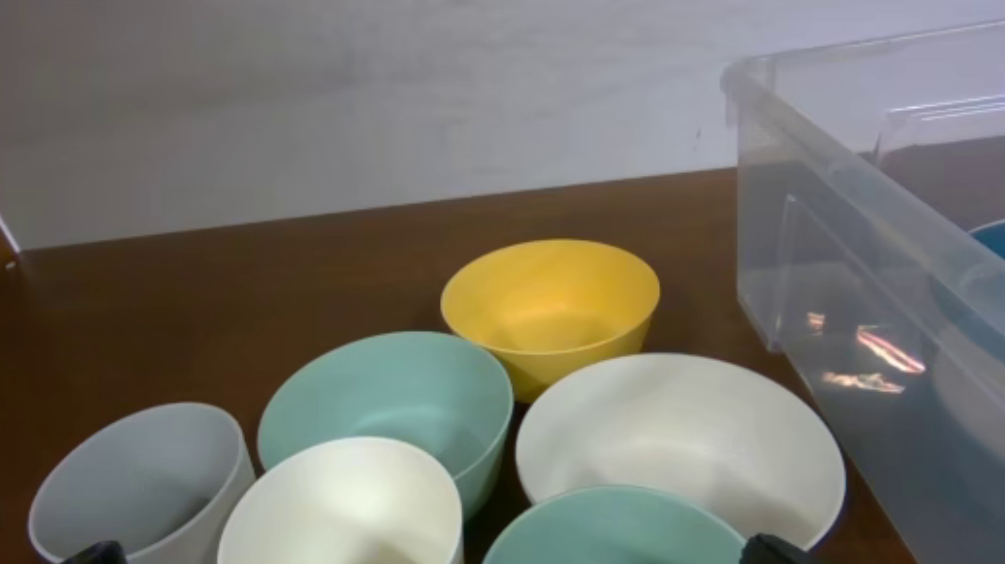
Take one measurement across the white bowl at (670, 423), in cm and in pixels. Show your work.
Physical size ≈ 11.9 cm
Opposite edges: (528, 414), (843, 468)
Size in pixels = √((843 − 528)² + (468 − 414)²) = 320 px
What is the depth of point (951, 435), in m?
0.199
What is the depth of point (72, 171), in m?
0.619
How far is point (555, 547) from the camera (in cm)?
19.3
